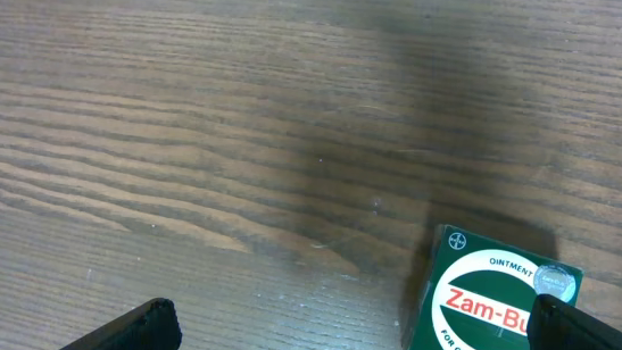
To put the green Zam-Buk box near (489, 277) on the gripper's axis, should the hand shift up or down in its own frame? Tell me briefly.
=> It's down in the gripper's frame.
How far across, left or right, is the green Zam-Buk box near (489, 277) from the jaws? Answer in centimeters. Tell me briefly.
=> About 6.5 cm right.
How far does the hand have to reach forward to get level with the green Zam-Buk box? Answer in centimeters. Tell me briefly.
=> It's 5.7 cm.
